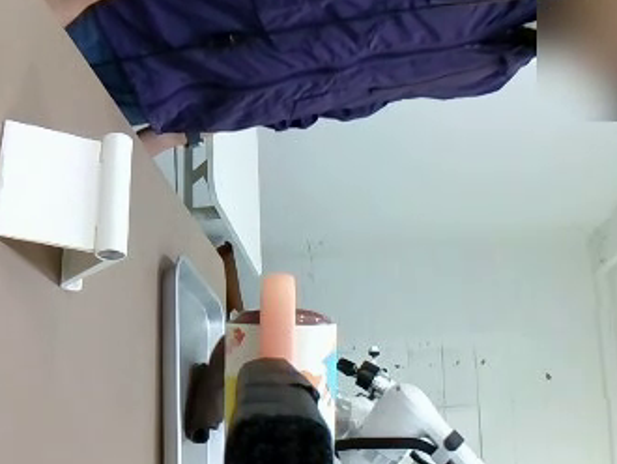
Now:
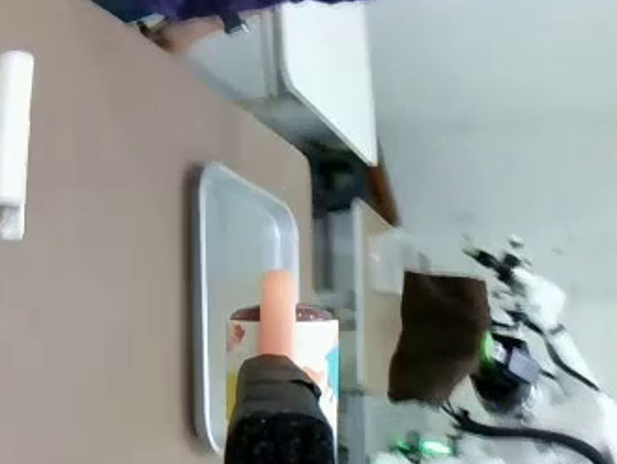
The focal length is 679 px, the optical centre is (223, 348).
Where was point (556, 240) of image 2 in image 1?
[397, 354]
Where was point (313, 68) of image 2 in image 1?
[222, 186]
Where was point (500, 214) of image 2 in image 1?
[345, 335]
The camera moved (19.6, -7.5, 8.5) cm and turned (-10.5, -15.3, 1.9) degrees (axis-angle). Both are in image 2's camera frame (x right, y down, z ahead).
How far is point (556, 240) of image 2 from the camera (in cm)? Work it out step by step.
Match in image 1: (397, 354)
Lens distortion: too large to triangulate
Depth ≈ 325.9 cm
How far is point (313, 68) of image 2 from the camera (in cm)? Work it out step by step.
Match in image 1: (222, 186)
Lens distortion: too large to triangulate
Depth ≈ 135.7 cm
